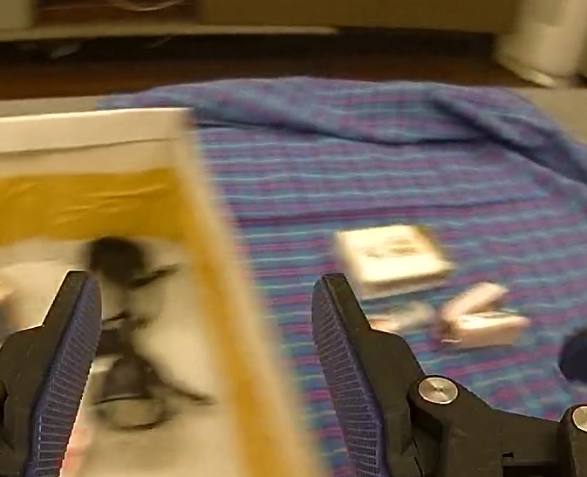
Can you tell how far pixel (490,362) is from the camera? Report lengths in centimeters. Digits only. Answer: 34.8
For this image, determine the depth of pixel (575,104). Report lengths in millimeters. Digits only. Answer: 698
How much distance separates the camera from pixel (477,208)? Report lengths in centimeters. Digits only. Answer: 47.3
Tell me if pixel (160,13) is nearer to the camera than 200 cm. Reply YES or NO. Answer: YES
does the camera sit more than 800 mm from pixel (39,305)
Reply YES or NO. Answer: NO
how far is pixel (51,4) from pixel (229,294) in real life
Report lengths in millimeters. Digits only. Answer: 1446
